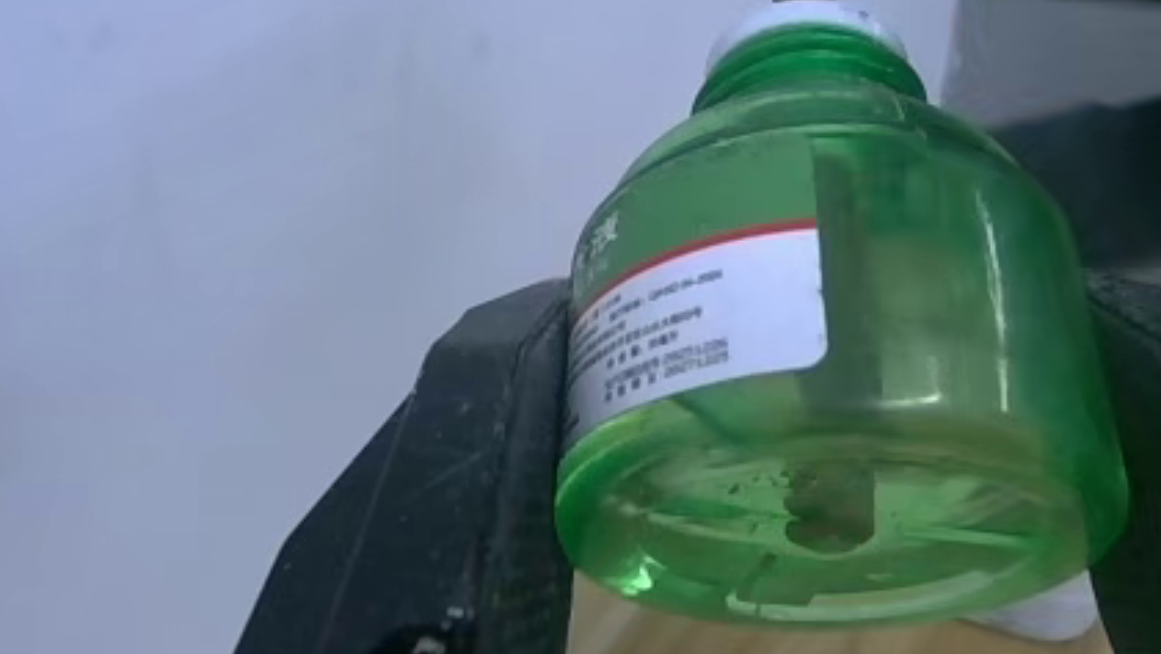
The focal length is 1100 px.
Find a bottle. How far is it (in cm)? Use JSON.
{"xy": [842, 423], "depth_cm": 6.6}
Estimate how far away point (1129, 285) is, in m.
0.084
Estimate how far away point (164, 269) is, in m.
0.221
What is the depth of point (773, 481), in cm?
7.2
